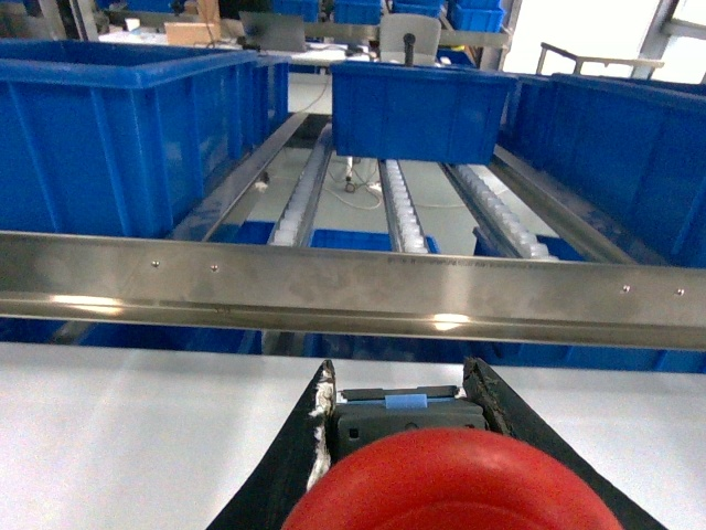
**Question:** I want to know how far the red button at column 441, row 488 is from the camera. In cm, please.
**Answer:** about 6.0 cm

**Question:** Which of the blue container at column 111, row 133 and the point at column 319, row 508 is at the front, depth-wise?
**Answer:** the point at column 319, row 508

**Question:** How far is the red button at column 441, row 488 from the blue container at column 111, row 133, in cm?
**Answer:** about 42.1 cm

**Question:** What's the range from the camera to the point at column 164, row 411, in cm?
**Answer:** about 47.6 cm

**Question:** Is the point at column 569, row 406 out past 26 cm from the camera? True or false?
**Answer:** true

